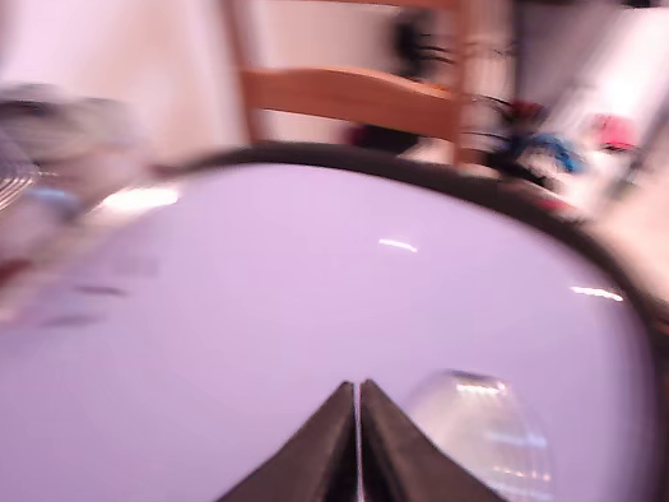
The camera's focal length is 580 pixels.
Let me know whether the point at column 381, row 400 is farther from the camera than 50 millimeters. yes
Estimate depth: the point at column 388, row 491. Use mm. 92 millimeters
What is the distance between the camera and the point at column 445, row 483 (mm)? 85 millimeters
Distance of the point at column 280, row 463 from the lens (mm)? 93 millimeters
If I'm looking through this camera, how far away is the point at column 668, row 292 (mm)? 647 millimeters
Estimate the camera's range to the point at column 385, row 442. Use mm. 99 millimeters
